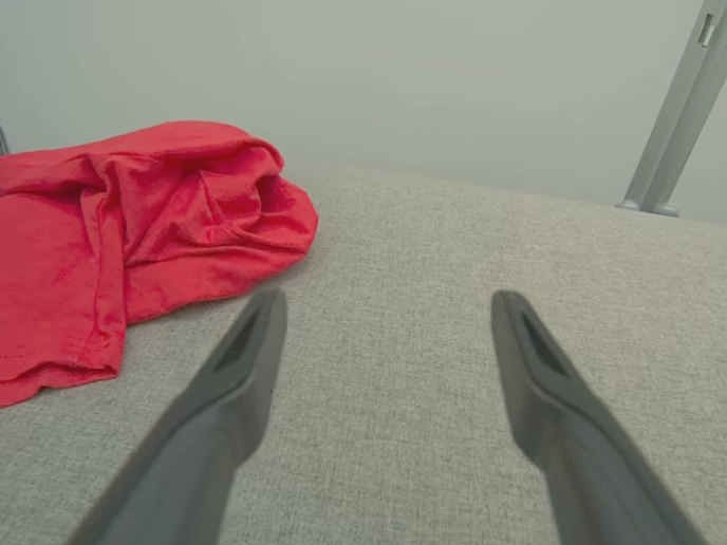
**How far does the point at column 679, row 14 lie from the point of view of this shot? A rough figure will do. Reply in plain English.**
The point at column 679, row 14 is at a depth of 0.60m.

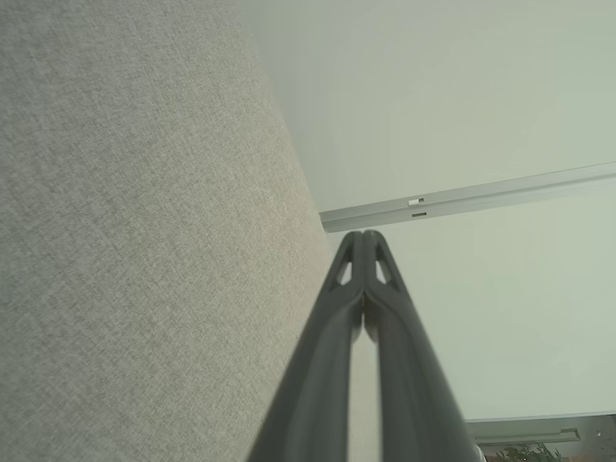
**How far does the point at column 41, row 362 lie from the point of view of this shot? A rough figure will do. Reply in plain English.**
The point at column 41, row 362 is at a depth of 0.13m.

